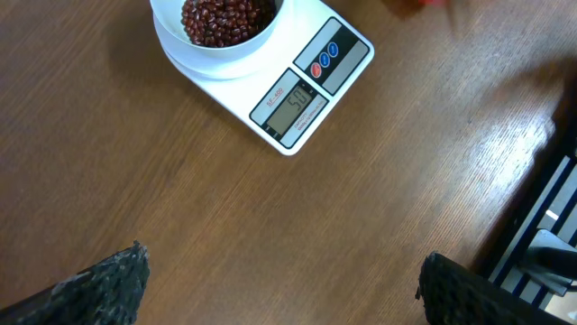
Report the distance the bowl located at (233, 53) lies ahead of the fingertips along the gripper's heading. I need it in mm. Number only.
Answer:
206
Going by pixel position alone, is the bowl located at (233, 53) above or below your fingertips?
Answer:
above
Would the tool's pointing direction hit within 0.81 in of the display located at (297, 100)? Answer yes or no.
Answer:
yes
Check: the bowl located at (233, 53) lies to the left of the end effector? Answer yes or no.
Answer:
yes
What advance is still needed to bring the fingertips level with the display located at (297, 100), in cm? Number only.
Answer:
23.3
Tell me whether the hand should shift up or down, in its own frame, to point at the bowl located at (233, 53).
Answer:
up
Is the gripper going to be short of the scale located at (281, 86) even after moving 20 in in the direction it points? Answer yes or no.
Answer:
no
